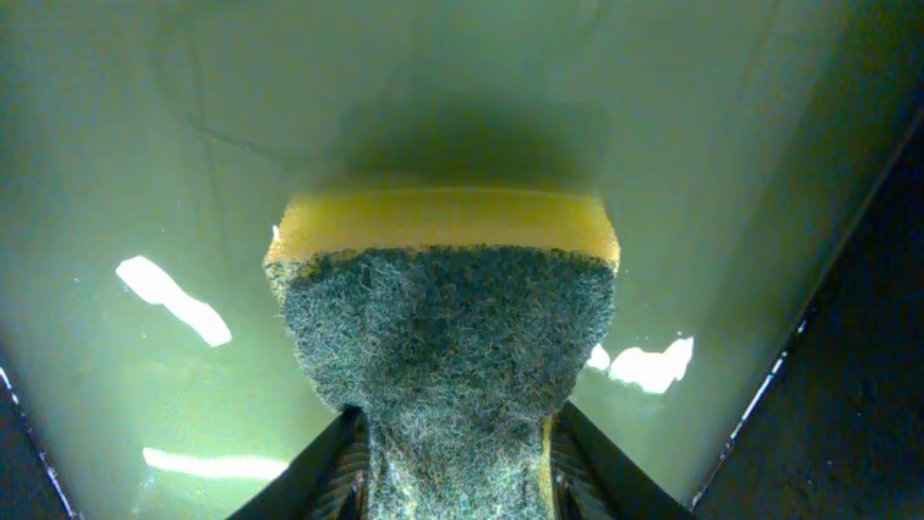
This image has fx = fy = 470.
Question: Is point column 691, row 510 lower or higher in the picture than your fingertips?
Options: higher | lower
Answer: lower

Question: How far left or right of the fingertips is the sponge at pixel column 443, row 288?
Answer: 0.2 cm to the left.

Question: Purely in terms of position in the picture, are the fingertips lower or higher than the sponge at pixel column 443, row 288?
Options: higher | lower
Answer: lower

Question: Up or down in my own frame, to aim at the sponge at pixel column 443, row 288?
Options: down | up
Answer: up

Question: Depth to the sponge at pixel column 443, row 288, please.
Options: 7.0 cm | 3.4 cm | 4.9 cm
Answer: 7.0 cm

